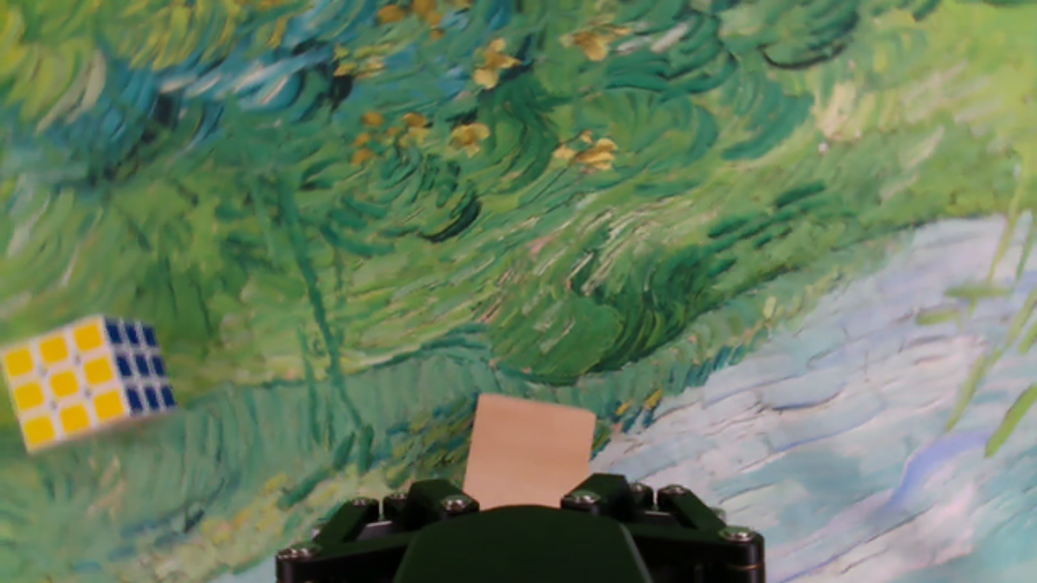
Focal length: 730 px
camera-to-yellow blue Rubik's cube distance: 37.4 centimeters.
